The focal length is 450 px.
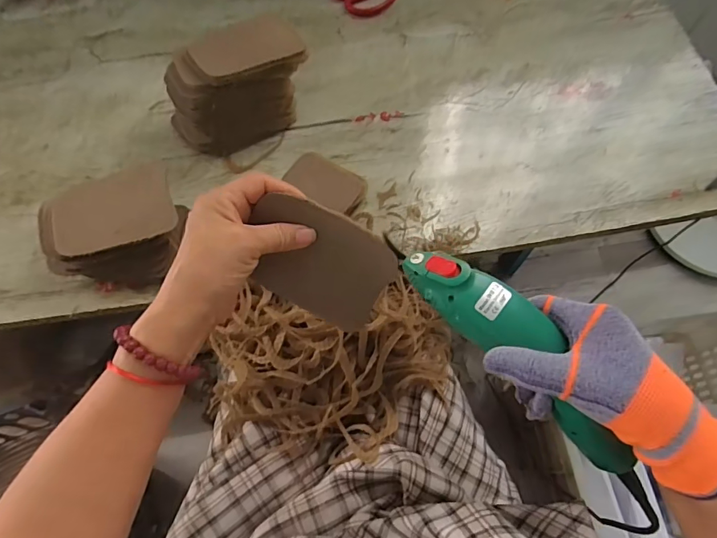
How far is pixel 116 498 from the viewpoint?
27.5 cm

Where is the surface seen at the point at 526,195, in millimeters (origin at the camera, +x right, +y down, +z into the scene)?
(210, -91, 554)

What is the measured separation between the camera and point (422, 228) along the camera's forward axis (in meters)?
0.53

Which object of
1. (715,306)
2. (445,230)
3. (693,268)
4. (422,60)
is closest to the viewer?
(445,230)

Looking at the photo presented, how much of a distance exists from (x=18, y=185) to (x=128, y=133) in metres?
0.14

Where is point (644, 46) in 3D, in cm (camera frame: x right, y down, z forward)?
(42.6, -33.0, 66.8)

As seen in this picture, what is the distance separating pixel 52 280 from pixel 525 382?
50.4cm

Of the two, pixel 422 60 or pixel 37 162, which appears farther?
pixel 422 60

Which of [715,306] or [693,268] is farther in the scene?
[693,268]

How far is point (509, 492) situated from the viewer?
1.491 feet

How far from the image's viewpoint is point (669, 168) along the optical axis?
1.890 feet

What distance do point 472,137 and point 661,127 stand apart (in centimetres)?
26.3

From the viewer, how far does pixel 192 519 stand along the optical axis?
39.5cm

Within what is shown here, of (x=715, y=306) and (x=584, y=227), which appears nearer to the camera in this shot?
(x=584, y=227)

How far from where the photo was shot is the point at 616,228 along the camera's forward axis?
53.9 centimetres

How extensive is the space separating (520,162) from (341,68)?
0.28m

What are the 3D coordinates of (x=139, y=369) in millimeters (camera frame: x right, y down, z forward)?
(-137, 63, 283)

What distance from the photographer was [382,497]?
1.283 ft

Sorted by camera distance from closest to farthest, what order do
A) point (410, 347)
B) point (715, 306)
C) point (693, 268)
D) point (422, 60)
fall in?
point (410, 347) < point (422, 60) < point (715, 306) < point (693, 268)

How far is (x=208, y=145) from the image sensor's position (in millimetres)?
567

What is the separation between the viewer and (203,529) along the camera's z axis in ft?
1.29

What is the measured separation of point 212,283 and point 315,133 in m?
0.36

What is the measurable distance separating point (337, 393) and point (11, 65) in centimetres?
63.7
